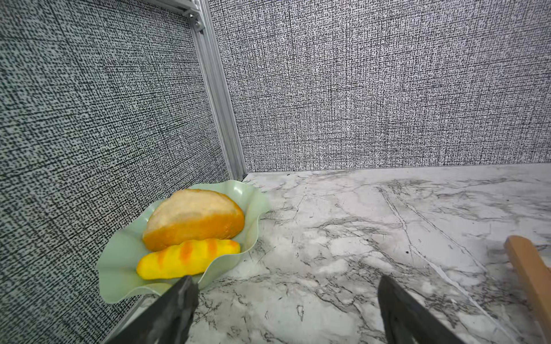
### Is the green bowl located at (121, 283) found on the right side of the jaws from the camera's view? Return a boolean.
false

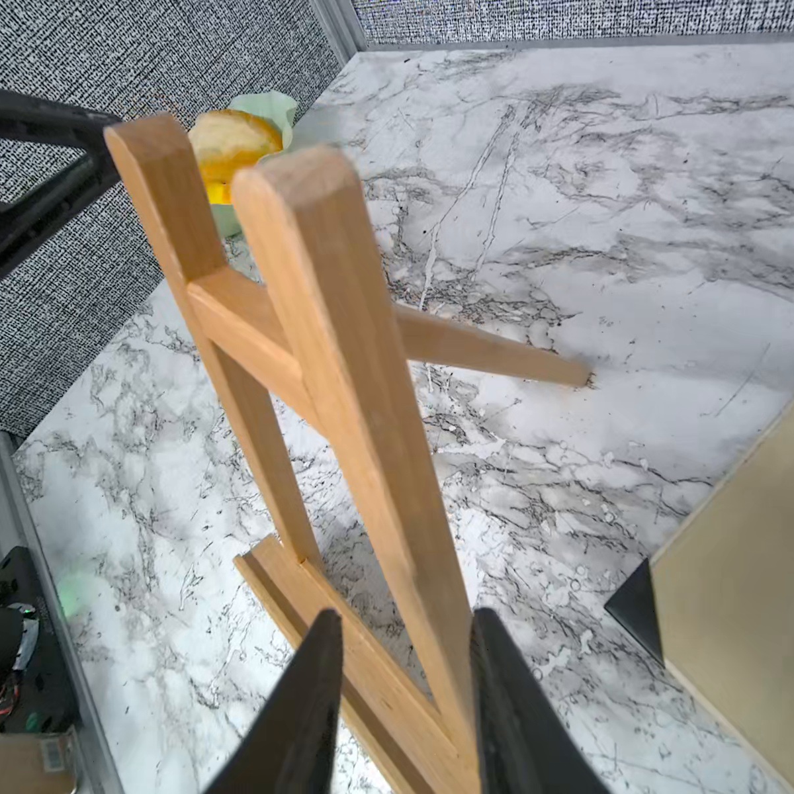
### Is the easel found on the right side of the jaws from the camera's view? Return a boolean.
false

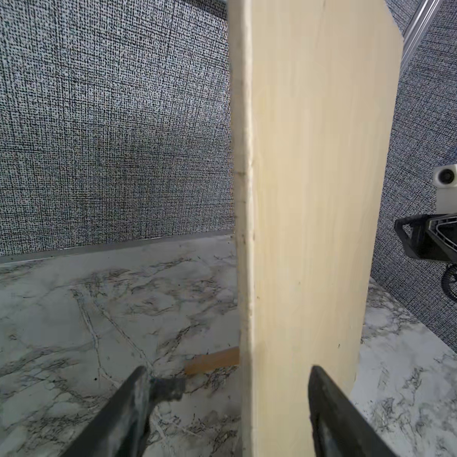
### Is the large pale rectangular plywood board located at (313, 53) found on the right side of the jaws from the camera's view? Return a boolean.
true

